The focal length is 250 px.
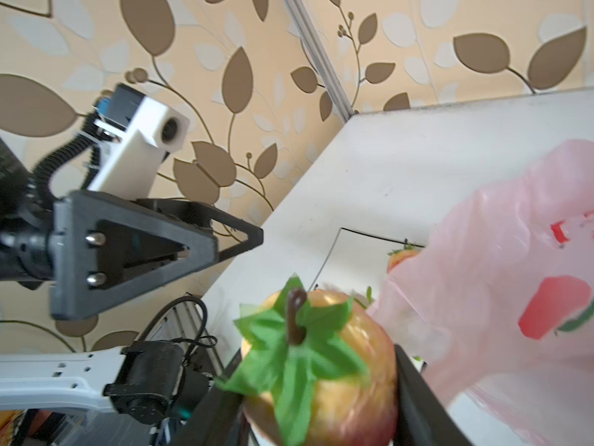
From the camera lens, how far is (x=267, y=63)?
0.693m

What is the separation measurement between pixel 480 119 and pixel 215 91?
610 mm

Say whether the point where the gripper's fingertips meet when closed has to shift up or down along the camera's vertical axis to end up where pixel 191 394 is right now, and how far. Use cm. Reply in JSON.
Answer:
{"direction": "down", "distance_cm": 20.0}

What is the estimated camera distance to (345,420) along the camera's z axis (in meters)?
0.066

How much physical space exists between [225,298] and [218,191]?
0.883 ft

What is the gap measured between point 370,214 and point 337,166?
228mm

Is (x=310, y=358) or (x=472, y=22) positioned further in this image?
(x=472, y=22)

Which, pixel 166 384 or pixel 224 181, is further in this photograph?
pixel 224 181

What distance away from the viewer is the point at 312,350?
0.237ft

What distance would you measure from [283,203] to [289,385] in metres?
0.656

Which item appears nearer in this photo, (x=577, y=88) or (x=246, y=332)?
(x=246, y=332)

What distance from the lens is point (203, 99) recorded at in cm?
63.3

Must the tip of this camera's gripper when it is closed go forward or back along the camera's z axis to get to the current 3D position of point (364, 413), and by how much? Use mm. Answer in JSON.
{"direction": "back", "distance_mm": 28}

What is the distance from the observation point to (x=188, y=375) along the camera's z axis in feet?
1.381

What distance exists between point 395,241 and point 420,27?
1.465 ft

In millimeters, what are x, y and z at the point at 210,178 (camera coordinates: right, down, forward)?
(-224, -113, 687)

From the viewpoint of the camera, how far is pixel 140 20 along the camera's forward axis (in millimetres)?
538

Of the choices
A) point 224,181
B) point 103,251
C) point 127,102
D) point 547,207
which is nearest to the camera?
point 103,251

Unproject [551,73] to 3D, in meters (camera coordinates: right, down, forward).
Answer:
(0.464, -0.257, 0.404)

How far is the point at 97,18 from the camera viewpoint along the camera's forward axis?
507 millimetres

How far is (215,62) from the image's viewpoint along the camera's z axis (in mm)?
627

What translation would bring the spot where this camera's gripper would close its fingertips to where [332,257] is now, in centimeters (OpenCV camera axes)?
(6.2, 1.2, 37.7)

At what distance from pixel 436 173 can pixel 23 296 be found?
84.4cm

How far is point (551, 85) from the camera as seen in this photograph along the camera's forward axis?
16.38 inches

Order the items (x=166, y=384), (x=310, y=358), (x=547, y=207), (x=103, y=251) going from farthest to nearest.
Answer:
1. (x=166, y=384)
2. (x=547, y=207)
3. (x=103, y=251)
4. (x=310, y=358)

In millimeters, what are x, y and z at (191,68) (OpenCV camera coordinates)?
(-244, -339, 604)

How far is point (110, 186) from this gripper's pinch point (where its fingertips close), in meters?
0.189
